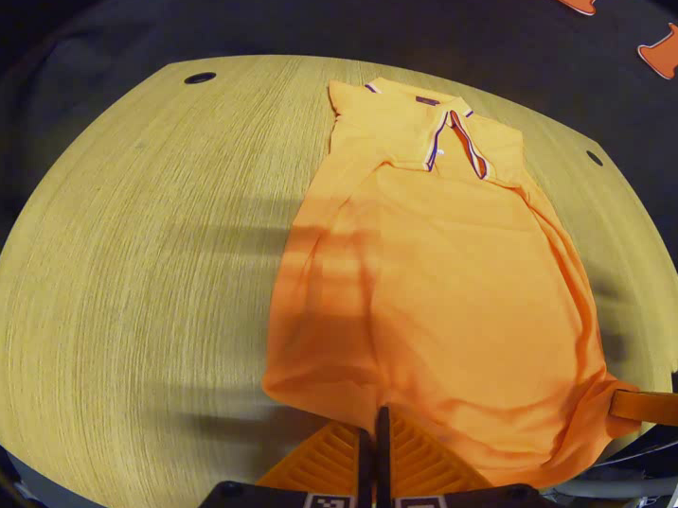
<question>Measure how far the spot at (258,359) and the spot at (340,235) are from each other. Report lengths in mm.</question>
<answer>approximately 133 millimeters</answer>
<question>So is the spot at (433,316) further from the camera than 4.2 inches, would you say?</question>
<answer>yes</answer>
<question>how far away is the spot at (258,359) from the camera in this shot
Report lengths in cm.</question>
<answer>approximately 19.3 centimeters</answer>
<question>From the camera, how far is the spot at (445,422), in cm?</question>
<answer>approximately 16.9 centimeters</answer>
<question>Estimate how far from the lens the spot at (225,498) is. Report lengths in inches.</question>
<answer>approximately 2.2 inches</answer>
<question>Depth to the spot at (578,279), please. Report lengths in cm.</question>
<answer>approximately 25.5 centimeters</answer>
